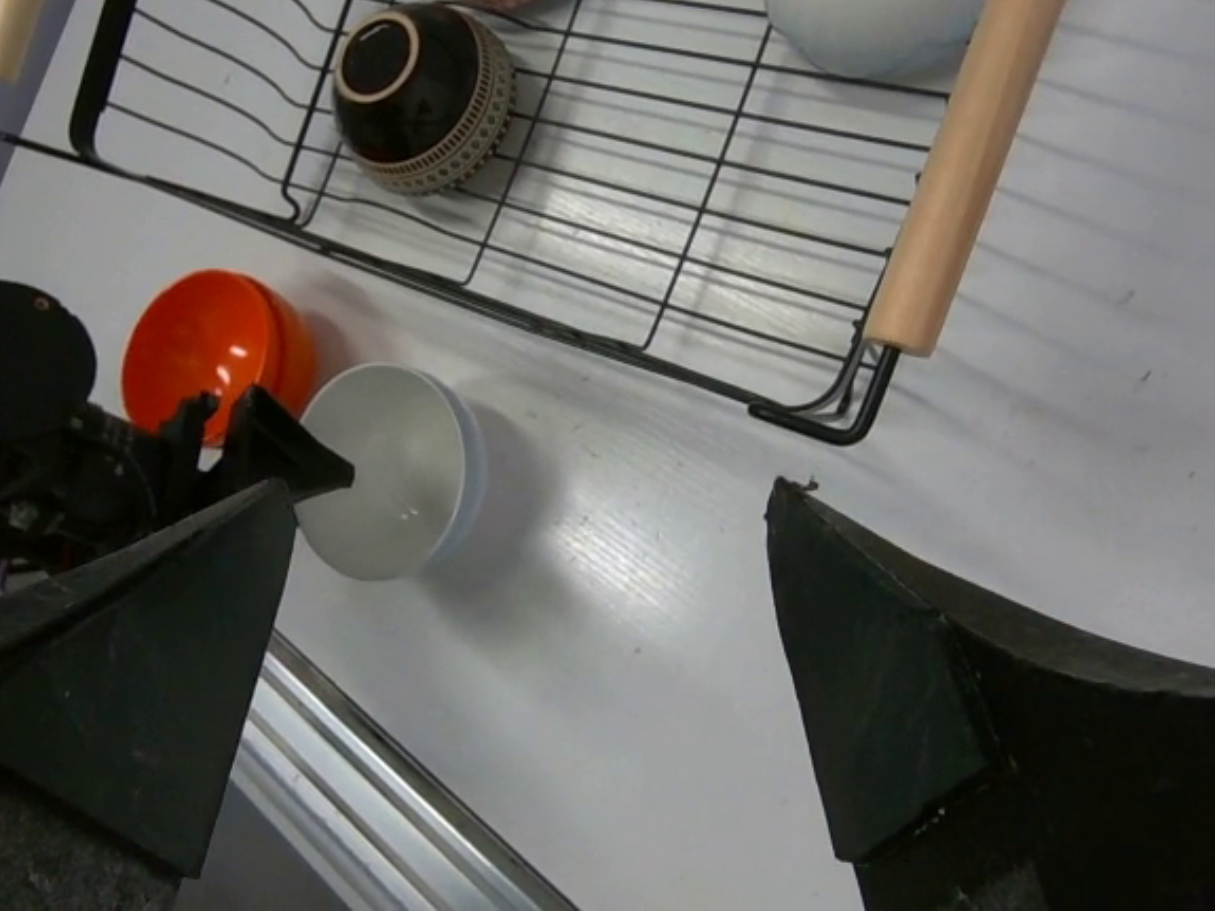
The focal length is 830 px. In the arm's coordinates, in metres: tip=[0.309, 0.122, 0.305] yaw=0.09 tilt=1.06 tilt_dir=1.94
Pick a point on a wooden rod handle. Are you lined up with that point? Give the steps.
Wooden rod handle: at (975, 132)
Going straight down, the gripper lands at: (811, 503)
Error right in the image: about 0.078 m
Error up in the image: about 0.094 m
Image right, in the arm's axes = (cos(yaw), sin(yaw)) = (cos(0.09), sin(0.09)) = (0.996, 0.090)
Image up, in the arm's axes = (-sin(yaw), cos(yaw)) = (-0.090, 0.996)
Move = error right * image right + error up * image up = 0.078 * (0.996, 0.090) + 0.094 * (-0.090, 0.996) = (0.069, 0.101) m
Goal = tip + move = (0.309, 0.122) + (0.069, 0.101) = (0.378, 0.223) m
Length of the move = sqrt(0.069^2 + 0.101^2) = 0.122 m
Lined up (within 0.02 m)? 0.122 >= 0.02, so no
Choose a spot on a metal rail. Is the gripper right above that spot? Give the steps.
Metal rail: at (410, 808)
Going straight down, the gripper lands at: (811, 503)
Error right in the image: about -0.235 m
Error up in the image: about -0.182 m
Image right, in the arm's axes = (cos(yaw), sin(yaw)) = (cos(0.09), sin(0.09)) = (0.996, 0.090)
Image up, in the arm's axes = (-sin(yaw), cos(yaw)) = (-0.090, 0.996)
Move = error right * image right + error up * image up = -0.235 * (0.996, 0.090) + (-0.182) * (-0.090, 0.996) = (-0.218, -0.202) m
Goal = tip + move = (0.309, 0.122) + (-0.218, -0.202) = (0.091, -0.080) m
Length of the move = sqrt((-0.218)^2 + (-0.202)^2) = 0.297 m
Lined up (within 0.02 m)? 0.297 >= 0.02, so no
